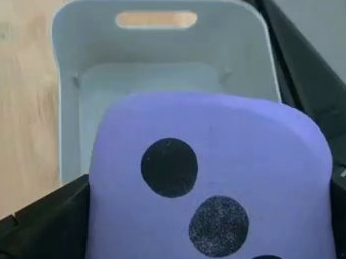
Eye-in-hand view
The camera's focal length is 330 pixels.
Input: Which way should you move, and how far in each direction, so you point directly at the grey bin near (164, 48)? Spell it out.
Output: one inch to the left, then one inch up
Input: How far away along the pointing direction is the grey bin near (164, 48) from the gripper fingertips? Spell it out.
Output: seven inches
